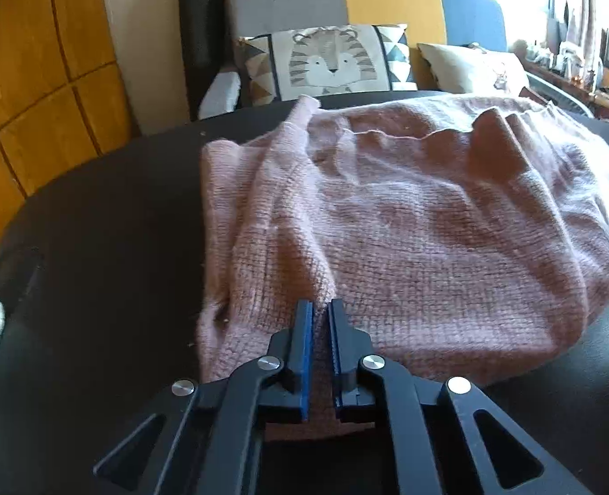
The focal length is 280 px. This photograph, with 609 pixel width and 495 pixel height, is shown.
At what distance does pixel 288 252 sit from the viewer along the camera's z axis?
151 millimetres

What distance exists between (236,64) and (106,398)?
931mm

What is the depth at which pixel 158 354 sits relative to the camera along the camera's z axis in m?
0.132

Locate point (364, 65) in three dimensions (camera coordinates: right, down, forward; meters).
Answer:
(0.170, -0.526, 0.670)

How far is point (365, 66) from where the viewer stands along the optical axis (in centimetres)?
67.1

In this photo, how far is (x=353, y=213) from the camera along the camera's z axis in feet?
0.586

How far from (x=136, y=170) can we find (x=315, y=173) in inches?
9.42

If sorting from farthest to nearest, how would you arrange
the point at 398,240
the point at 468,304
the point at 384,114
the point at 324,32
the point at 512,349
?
the point at 324,32
the point at 384,114
the point at 398,240
the point at 468,304
the point at 512,349

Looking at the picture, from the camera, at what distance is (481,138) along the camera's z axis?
18.2 cm

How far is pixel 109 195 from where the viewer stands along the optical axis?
10.49 inches

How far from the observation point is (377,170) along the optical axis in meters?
0.207

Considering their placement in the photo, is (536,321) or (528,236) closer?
(536,321)

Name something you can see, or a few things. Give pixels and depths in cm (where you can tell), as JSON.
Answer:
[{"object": "orange wooden panelled wall", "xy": [36, 71]}, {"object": "pink knitted sweater", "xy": [411, 225], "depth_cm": 16.9}, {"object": "dark rounded table", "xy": [95, 243], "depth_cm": 21.0}, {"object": "sleeve", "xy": [294, 125], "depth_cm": 24.4}]

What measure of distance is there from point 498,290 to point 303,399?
0.123 m

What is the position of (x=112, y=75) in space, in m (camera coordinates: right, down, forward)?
(-0.806, -0.700, 0.784)

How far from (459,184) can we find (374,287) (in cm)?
10.8

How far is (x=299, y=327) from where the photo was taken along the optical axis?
0.103m

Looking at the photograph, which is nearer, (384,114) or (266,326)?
(266,326)
